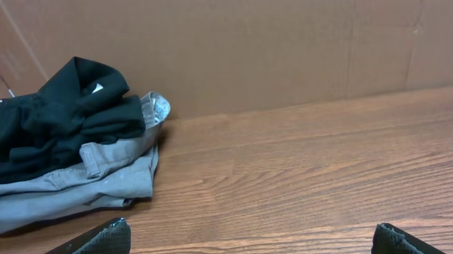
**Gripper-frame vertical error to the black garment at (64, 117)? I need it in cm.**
Down by 5.2 centimeters

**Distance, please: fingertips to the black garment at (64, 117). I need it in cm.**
About 37.5 centimeters

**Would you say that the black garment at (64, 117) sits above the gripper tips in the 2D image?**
Yes

